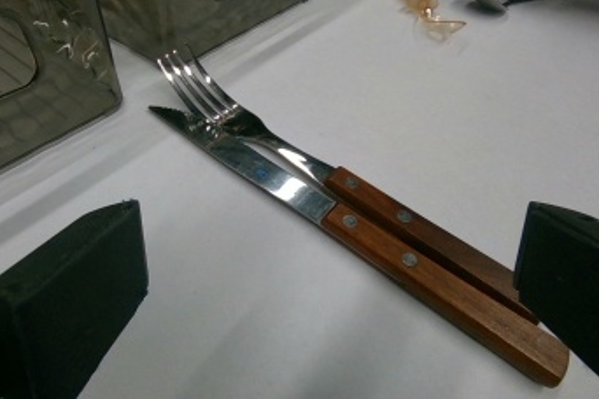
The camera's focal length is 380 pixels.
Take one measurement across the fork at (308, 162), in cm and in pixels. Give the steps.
True size ~ 21.3 cm
Edge pixels: (159, 59), (536, 319)
Apparent size = sqrt((536 - 159)**2 + (319 - 59)**2) = 458 px
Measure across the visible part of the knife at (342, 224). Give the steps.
True size ~ 19.7 cm
Edge pixels: (169, 109), (564, 372)
Apparent size = sqrt((564 - 169)**2 + (372 - 109)**2) = 475 px
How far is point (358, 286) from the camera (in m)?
0.149
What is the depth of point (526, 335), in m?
0.134
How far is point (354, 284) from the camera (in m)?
0.149
